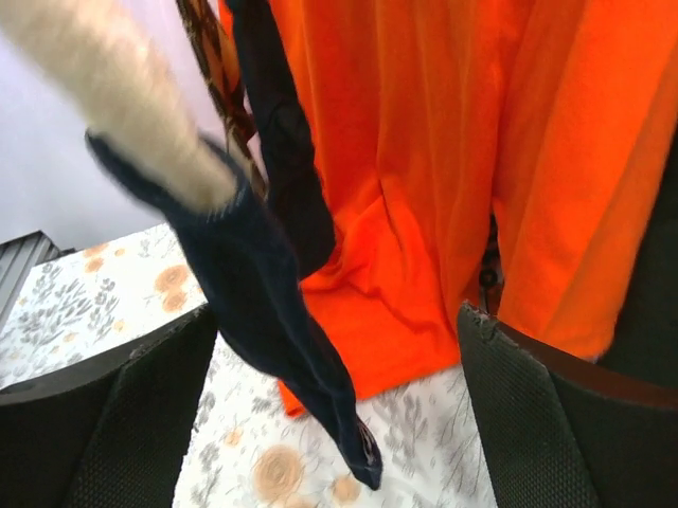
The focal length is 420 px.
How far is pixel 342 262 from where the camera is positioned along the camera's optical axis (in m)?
0.416

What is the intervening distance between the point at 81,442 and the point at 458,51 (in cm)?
20.5

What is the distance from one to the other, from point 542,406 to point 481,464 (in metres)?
0.240

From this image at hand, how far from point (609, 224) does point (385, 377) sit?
9.05 inches

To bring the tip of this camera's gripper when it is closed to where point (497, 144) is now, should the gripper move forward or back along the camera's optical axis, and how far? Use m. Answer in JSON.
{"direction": "forward", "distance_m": 0.050}

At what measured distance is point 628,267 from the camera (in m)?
0.170

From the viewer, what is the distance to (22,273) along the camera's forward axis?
23.28 inches

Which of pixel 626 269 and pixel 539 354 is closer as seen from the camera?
pixel 539 354

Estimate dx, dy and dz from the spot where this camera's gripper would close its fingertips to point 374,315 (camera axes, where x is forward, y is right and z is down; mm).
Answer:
(240, 34, 34)

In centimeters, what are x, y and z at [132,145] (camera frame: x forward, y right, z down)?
(9.2, -4.6, -2.5)

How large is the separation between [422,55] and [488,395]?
7.54 inches

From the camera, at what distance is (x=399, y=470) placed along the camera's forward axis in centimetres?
29.8

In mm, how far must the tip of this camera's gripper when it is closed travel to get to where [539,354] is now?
71

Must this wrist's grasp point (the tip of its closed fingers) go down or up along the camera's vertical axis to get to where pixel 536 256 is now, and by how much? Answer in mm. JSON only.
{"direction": "up", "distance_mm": 20}

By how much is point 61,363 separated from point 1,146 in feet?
1.003

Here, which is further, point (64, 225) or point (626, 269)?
point (64, 225)

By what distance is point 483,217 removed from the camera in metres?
0.237

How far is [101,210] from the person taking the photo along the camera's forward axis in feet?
2.027

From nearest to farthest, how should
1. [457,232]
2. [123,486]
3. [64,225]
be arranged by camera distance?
1. [123,486]
2. [457,232]
3. [64,225]

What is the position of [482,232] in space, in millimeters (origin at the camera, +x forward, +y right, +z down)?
(245, 84, -16)

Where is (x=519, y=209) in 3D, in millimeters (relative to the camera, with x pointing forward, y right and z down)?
(207, 90, -25)

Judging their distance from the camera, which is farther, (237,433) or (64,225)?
(64,225)

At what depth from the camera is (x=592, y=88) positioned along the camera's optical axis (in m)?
0.129

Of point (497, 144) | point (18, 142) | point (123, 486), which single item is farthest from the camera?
point (18, 142)

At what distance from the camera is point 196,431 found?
35.7 centimetres

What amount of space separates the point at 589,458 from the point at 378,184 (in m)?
0.353

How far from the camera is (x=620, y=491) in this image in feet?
0.213
